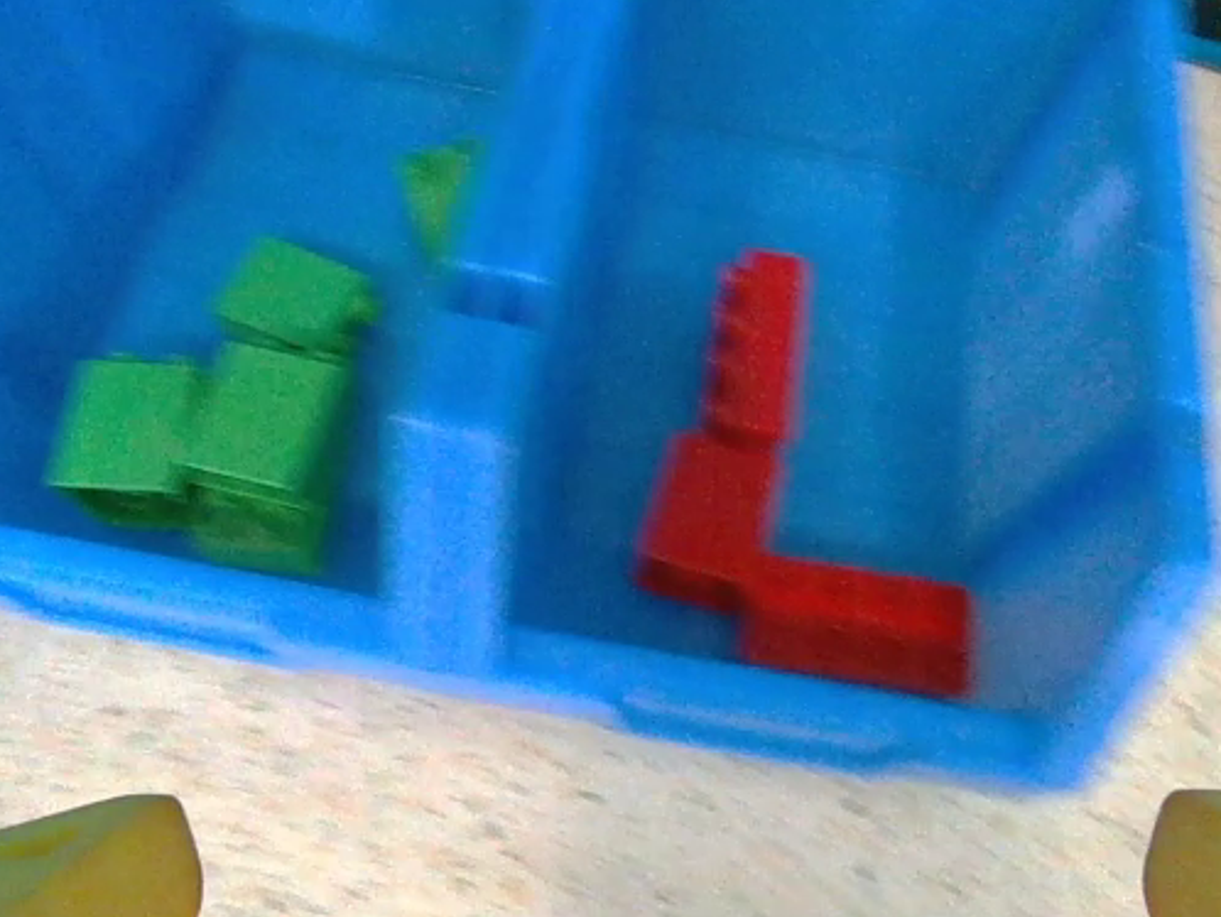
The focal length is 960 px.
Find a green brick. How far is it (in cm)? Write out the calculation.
Location: (131, 405)
Edges: (114, 522), (131, 359)
Size in pixels = sqrt((131 - 114)^2 + (522 - 359)^2) = 164 px
Real size ≈ 4.6 cm
Depth = focal length * real size / size in pixels = 960 * 4.6 / 164 = 26.9 cm
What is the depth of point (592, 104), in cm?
22.0
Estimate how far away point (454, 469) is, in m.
0.186
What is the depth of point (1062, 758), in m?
0.215
